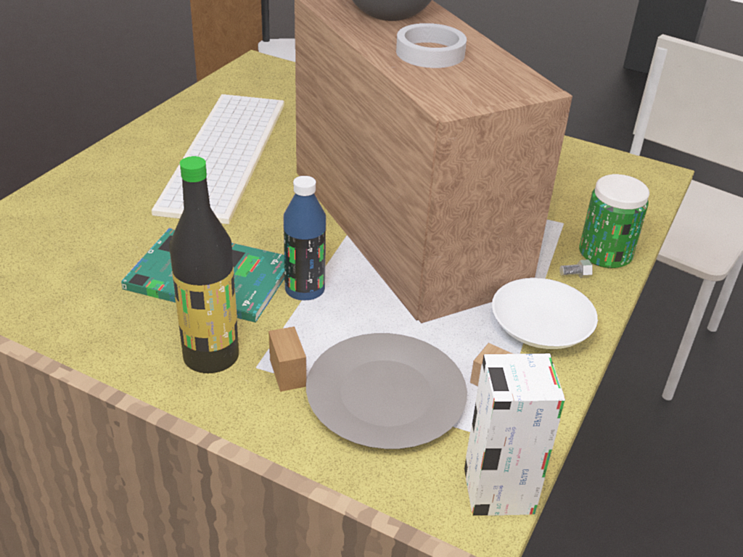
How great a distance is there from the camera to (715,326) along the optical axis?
105.78 inches

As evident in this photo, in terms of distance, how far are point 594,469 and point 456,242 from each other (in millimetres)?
1283

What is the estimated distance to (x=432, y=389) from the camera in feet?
3.72

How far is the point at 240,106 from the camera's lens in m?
1.71

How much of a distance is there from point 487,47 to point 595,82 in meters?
3.08

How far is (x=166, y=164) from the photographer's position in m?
1.56

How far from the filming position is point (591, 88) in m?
4.05

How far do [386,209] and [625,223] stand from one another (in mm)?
372

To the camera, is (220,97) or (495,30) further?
(495,30)

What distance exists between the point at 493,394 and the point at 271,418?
13.16 inches

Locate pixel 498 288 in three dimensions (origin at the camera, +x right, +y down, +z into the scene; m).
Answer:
(0.188, 0.015, 1.278)

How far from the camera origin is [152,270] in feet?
4.23

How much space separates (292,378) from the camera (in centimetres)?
111.7

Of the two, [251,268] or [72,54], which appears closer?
[251,268]

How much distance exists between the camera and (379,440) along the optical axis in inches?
41.33

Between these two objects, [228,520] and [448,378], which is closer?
[228,520]

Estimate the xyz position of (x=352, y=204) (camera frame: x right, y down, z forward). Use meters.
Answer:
(-0.030, -0.116, 1.357)
